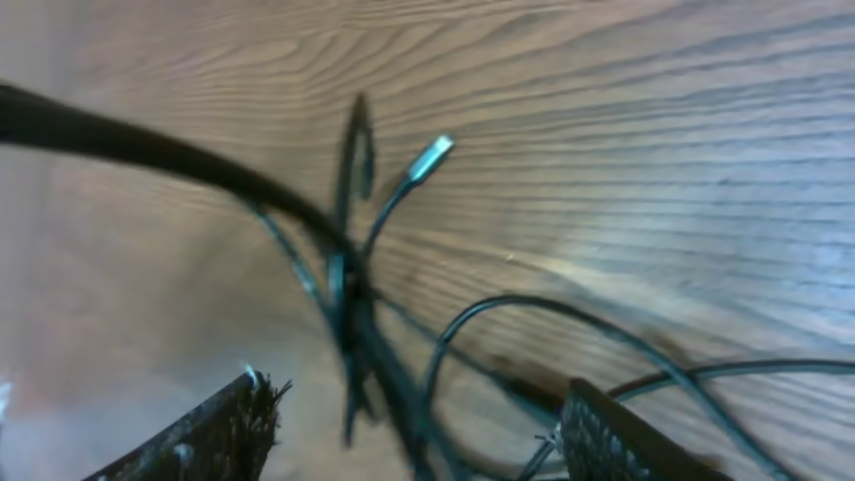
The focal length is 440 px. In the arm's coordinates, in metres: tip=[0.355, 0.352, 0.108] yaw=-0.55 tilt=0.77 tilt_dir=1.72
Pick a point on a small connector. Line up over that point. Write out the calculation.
Small connector: pixel (425, 165)
Spot straight below the gripper: (562, 347)
Error right in the picture: about -0.072 m
Error up in the picture: about 0.095 m
Picture right, in the arm's axes = (cos(yaw), sin(yaw)) = (cos(-0.55), sin(-0.55)) = (0.853, -0.523)
Picture up, in the arm's axes = (-sin(yaw), cos(yaw)) = (0.523, 0.853)
Move = error right * picture right + error up * picture up = -0.072 * (0.853, -0.523) + 0.095 * (0.523, 0.853) = (-0.012, 0.119) m
Goal = tip + move = (0.355, 0.352) + (-0.012, 0.119) = (0.343, 0.471) m
Distance to move = sqrt((-0.012)^2 + 0.119^2) = 0.120 m
Lined up before moving (within 0.02 m)? 0.120 >= 0.02, so no
